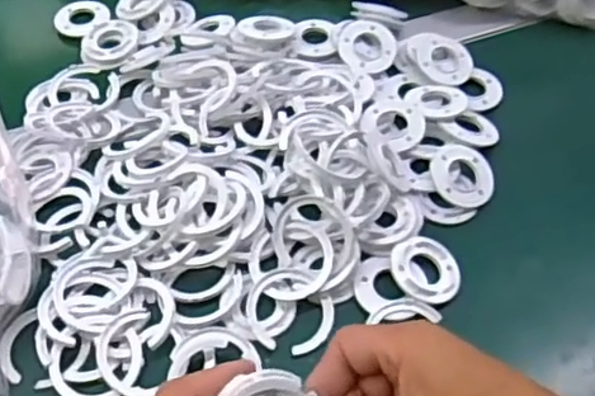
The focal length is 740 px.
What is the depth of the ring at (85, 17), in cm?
60.9
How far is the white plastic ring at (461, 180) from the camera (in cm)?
49.2
